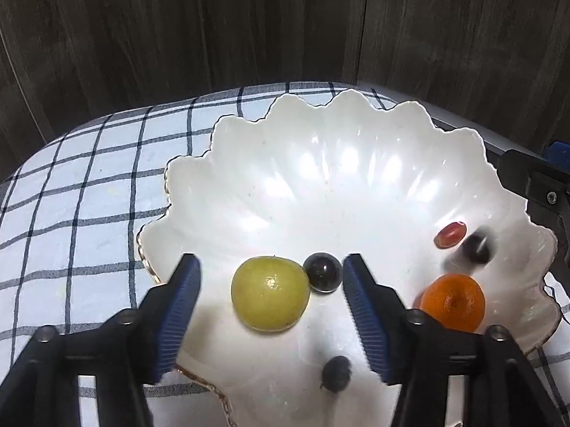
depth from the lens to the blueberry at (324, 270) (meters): 0.18
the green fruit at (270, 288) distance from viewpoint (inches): 6
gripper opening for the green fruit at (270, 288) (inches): 2
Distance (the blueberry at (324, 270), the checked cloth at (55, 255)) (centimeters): 23
